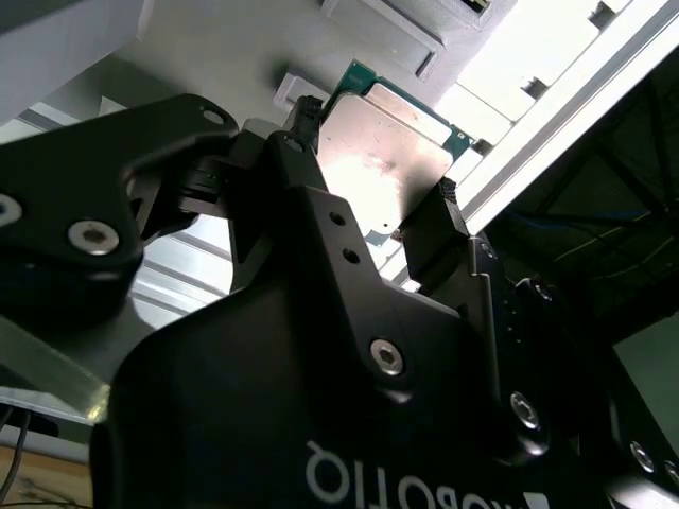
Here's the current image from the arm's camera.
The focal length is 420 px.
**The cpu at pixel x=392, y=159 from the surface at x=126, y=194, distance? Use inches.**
3.6

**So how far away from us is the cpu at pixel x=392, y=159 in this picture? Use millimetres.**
144

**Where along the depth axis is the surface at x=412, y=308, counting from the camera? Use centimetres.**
9.4

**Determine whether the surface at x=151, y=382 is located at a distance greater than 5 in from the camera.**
no

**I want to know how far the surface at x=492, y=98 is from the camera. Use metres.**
0.223

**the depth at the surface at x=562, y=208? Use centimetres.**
119.9

